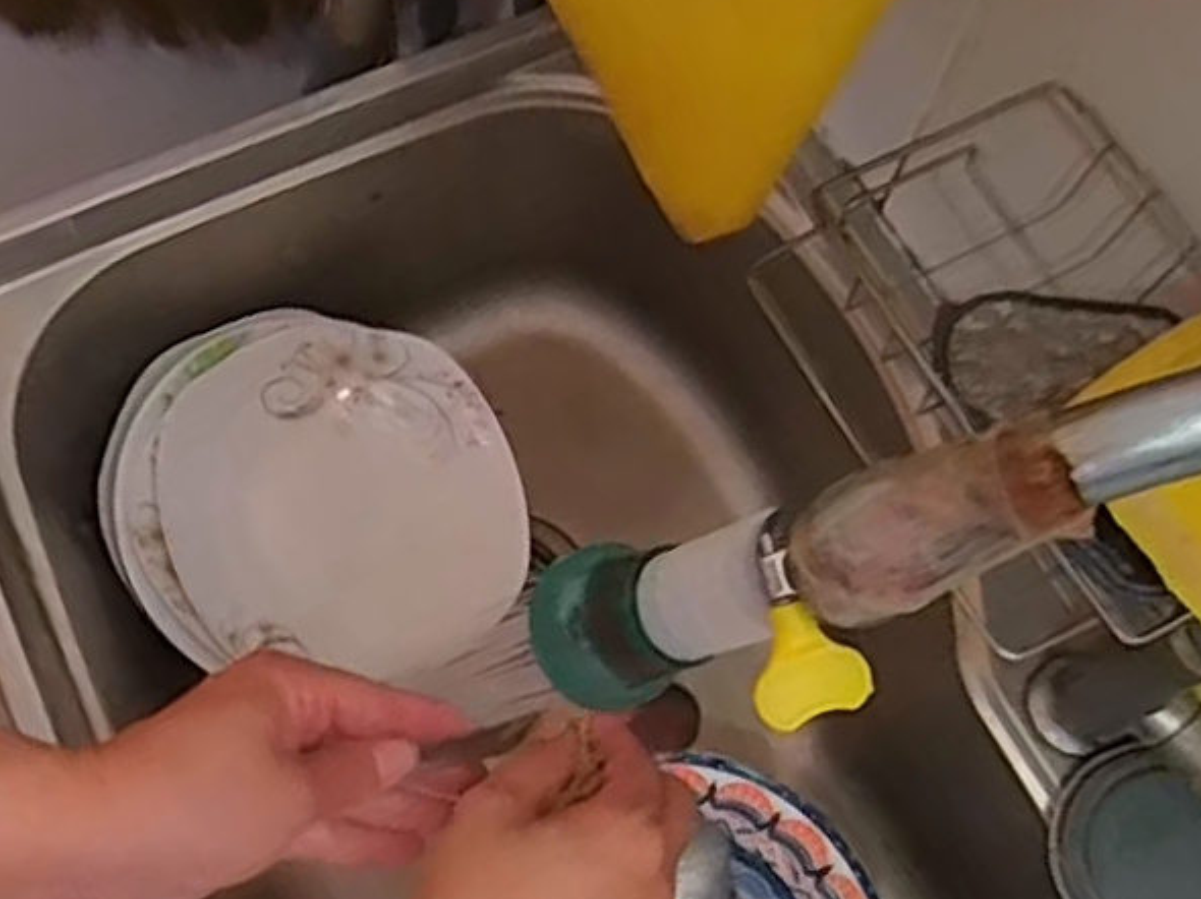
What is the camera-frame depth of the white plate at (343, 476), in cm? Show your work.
Edge pixels: (155, 497), (526, 497)
True size parallel to the image plane: about 18.9 cm
Size in pixels = 526 - 155 = 371 px
Focal length: about 1200 px
Depth = focal length * true size / size in pixels = 1200 * 18.9 / 371 = 61.1 cm
